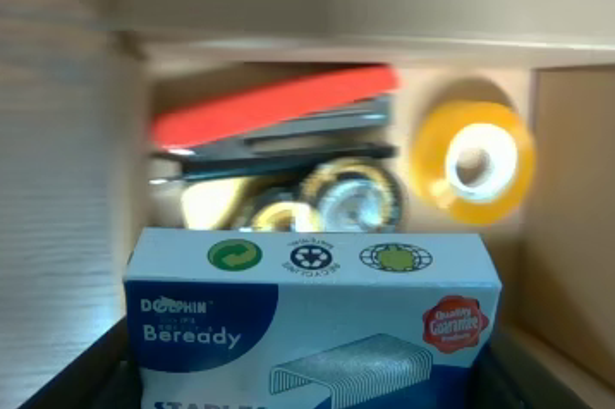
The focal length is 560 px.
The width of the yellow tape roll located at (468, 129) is 6 cm.
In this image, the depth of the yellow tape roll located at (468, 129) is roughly 25 cm.
